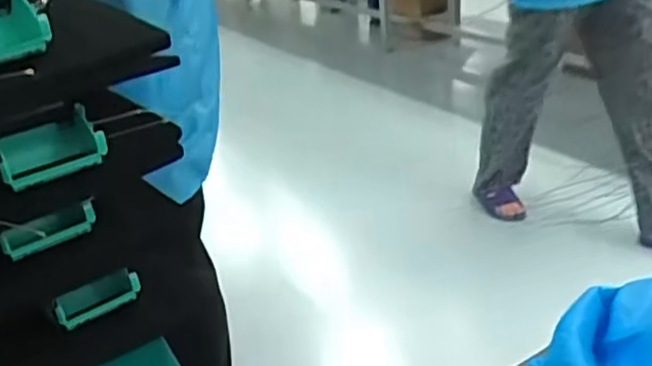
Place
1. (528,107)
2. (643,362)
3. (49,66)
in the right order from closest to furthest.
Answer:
1. (643,362)
2. (49,66)
3. (528,107)

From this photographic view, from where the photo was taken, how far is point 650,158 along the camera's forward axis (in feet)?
6.88

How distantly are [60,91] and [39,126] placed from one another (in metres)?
0.04

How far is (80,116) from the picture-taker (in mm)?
469

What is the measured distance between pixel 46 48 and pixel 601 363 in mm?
367

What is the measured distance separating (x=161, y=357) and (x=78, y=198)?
0.13m

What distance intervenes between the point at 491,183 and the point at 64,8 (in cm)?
217.2

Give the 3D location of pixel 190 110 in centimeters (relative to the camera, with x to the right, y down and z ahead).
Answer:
(-24.5, -13.0, 124.8)

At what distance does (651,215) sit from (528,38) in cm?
64.3

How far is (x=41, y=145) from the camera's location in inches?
18.48

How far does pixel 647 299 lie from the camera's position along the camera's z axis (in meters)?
0.34

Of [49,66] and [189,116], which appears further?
[189,116]

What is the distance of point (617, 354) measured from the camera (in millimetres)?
332

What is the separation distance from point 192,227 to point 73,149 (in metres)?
0.80

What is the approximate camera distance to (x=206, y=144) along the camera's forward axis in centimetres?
128.1

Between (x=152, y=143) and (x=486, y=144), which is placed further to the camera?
(x=486, y=144)

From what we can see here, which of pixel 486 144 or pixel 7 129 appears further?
pixel 486 144

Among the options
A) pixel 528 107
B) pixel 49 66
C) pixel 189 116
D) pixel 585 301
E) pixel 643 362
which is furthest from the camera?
pixel 528 107

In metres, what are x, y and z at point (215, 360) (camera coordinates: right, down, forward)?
(-0.223, 0.356, 1.356)

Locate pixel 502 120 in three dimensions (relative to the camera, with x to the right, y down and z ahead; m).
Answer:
(0.583, -0.204, 2.377)

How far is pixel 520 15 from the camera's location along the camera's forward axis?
2.17m

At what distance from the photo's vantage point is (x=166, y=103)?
121.4 cm

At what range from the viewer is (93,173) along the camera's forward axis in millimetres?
477
